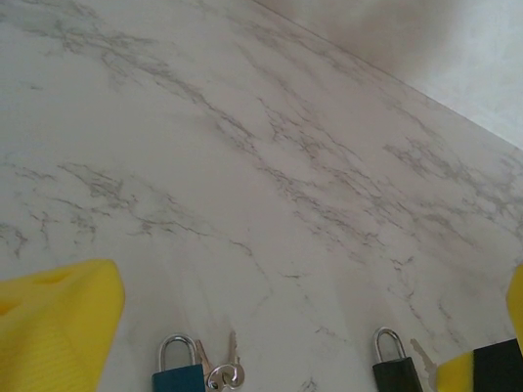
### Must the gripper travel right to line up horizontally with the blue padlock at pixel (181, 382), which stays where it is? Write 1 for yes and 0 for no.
0

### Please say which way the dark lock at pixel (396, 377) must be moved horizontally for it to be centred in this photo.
left

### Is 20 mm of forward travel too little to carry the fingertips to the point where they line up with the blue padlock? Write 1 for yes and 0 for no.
1

